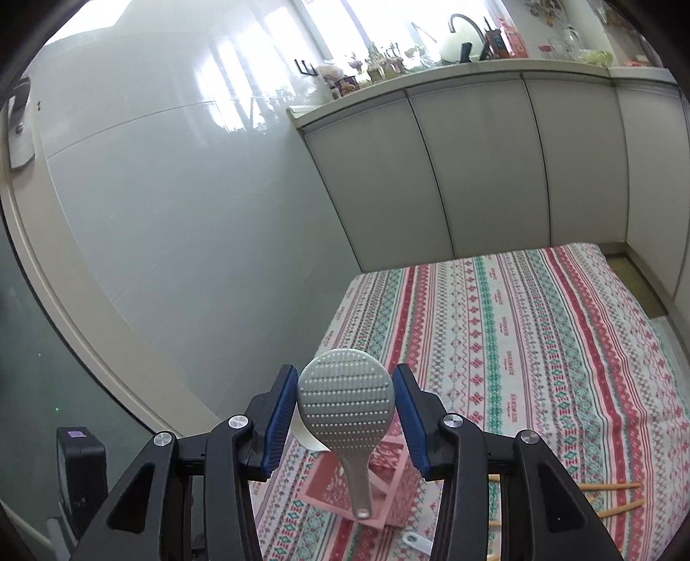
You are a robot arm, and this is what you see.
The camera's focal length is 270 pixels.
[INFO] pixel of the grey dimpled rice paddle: (345, 396)
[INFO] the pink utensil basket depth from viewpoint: 0.198 m
